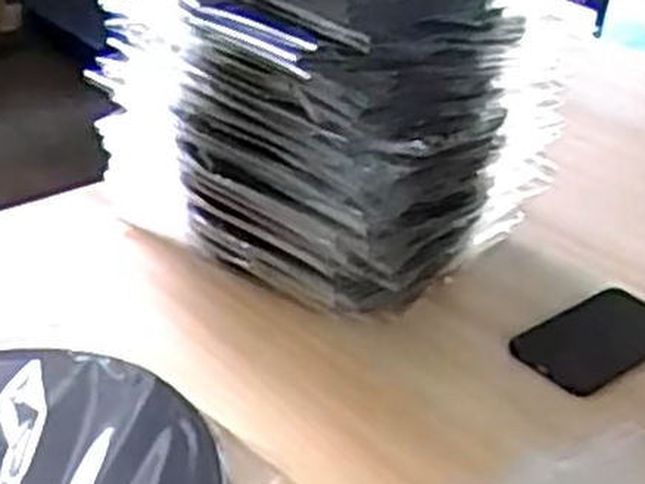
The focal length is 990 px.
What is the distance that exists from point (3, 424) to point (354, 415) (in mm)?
243

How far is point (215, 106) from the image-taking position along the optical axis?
2.571ft

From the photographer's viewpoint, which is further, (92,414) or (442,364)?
(442,364)

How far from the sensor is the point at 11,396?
0.67 metres

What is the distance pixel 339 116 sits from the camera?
683 millimetres

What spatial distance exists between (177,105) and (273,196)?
0.14 meters

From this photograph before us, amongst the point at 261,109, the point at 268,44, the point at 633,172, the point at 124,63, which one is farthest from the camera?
the point at 633,172

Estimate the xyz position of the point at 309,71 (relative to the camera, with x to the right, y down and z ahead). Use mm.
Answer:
(-8, -113, 652)

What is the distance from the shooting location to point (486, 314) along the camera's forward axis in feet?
2.74

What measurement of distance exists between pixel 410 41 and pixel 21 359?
35.4 centimetres

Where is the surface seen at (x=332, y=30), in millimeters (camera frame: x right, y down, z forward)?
(7, -142, 658)

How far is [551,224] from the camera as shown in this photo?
0.93 meters

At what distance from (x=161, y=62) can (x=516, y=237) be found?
359 mm

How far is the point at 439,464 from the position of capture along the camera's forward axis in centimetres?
67.7

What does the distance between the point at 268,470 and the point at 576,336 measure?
0.30 metres

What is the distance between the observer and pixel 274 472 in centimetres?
66.2

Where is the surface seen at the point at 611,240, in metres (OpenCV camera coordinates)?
(0.265, -0.002, 0.927)

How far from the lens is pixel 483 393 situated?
2.466 ft

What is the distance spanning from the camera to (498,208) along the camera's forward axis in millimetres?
861

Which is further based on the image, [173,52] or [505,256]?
[505,256]

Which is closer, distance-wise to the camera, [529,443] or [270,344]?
[529,443]

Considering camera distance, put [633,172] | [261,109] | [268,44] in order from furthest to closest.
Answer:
[633,172] → [261,109] → [268,44]

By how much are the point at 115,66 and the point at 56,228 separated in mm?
179
